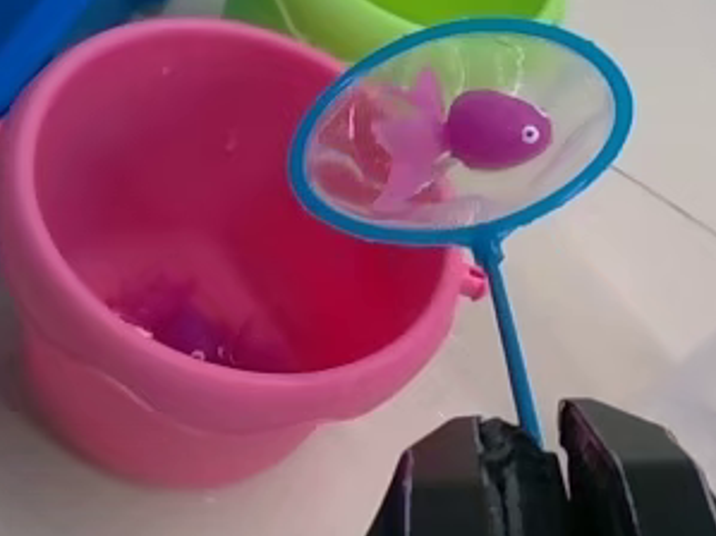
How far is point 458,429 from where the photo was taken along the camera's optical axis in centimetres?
8.5

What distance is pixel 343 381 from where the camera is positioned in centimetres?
22.6

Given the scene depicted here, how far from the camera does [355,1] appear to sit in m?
0.305

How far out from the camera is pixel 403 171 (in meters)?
0.215

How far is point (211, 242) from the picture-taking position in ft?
1.013

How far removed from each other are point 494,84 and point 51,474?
17.9cm

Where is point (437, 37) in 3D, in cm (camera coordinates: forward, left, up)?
(23.7, -2.0, 5.6)

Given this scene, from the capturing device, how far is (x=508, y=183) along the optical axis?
0.199 m

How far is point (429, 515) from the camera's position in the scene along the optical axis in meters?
0.067

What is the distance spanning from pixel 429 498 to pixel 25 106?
0.613 feet

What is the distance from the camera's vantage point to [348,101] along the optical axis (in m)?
0.212

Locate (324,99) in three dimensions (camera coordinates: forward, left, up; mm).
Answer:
(209, 7, 36)

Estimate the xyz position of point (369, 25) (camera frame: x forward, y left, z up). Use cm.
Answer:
(30.5, -0.5, 7.5)

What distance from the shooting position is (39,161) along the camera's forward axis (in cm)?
23.7

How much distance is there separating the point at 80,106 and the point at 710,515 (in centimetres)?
21.3
